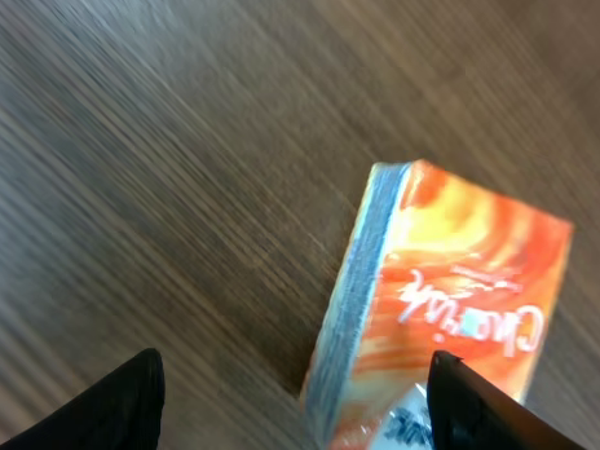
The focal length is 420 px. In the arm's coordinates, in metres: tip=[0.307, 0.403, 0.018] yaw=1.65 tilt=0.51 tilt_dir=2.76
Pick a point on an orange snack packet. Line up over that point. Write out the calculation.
Orange snack packet: pixel (457, 261)
Spot straight below the gripper: (273, 339)
Gap right in the image ≈ 0.037 m
Gap up in the image ≈ 0.024 m
Image right, in the arm's axes = (cos(yaw), sin(yaw)) = (cos(1.65), sin(1.65)) = (-0.079, 0.997)
Image up, in the arm's axes = (-sin(yaw), cos(yaw)) = (-0.997, -0.079)
Move = gap right × image right + gap up × image up = 0.037 × (-0.079, 0.997) + 0.024 × (-0.997, -0.079) = (-0.027, 0.035) m
Target = tip + move = (0.307, 0.403) + (-0.027, 0.035) = (0.280, 0.438) m
Distance to move = √((-0.027)² + 0.035²) = 0.044 m
Lined up to begin with (within 0.02 m)? 0.044 ≥ 0.02, so no
